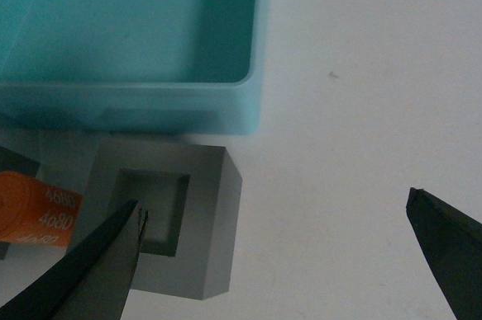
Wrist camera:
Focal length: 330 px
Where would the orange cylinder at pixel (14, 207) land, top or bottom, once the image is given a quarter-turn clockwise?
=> top
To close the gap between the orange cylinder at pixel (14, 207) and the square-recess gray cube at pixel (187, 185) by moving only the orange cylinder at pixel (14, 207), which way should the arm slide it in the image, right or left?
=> right
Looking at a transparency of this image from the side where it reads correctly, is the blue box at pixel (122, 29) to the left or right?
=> left
